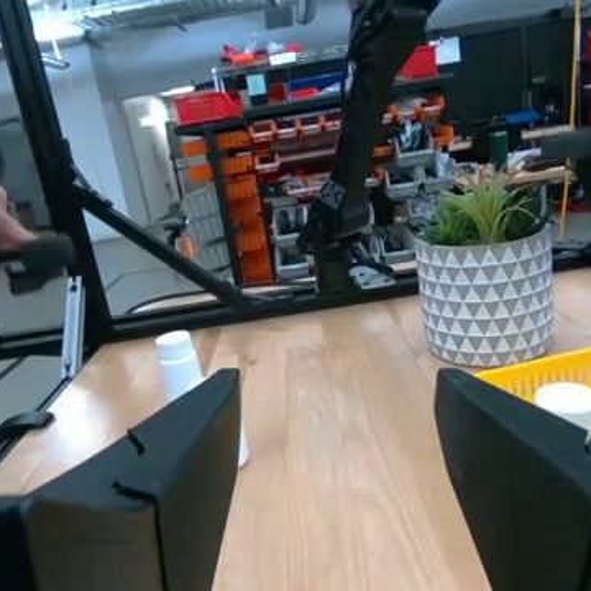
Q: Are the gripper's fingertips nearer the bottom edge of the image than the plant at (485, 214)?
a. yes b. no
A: a
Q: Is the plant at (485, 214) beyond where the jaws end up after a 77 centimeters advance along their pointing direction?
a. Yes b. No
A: b
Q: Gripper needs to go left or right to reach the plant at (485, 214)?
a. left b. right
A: b
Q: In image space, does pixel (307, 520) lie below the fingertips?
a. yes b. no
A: a
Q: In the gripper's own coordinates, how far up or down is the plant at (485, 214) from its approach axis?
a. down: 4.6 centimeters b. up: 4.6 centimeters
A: a
